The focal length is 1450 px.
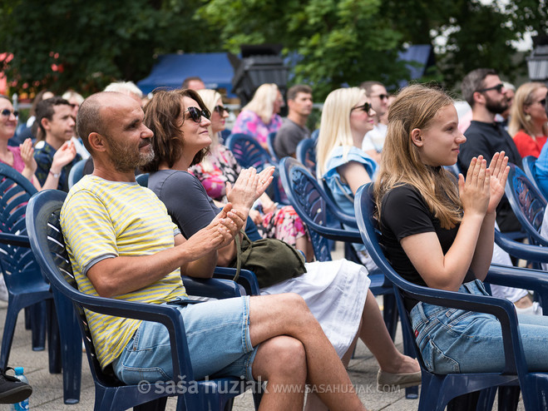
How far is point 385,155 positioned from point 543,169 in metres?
3.16

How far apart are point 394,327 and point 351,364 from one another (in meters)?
0.35

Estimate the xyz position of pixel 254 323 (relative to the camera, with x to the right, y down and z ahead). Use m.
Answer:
(-0.06, 0.39, 4.80)

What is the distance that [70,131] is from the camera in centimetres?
1055

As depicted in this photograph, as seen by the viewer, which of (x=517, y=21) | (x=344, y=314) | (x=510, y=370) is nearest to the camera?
(x=510, y=370)

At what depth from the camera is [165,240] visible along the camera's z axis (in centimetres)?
528

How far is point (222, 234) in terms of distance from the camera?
5.13 metres

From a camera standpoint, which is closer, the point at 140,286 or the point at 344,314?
the point at 140,286

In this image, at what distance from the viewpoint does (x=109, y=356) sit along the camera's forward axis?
192 inches

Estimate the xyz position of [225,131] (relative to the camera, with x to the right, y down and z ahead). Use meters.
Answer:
(-0.55, -0.86, 16.67)

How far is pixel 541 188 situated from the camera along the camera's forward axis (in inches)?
341

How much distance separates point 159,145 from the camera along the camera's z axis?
6.57 metres

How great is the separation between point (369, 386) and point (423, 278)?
8.46ft

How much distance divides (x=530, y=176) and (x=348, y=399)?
4.19 m

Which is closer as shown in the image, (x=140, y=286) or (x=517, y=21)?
(x=140, y=286)

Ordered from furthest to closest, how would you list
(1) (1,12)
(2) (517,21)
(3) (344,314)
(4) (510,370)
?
1. (1) (1,12)
2. (2) (517,21)
3. (3) (344,314)
4. (4) (510,370)

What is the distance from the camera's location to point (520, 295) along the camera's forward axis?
8.03m

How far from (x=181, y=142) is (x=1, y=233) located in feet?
3.78

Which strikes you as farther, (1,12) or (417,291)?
(1,12)

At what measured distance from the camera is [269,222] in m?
9.70

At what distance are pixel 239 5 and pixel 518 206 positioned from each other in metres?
26.0

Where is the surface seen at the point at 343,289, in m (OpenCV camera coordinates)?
(0.32, 0.39, 6.64)

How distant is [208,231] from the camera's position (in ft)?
16.9
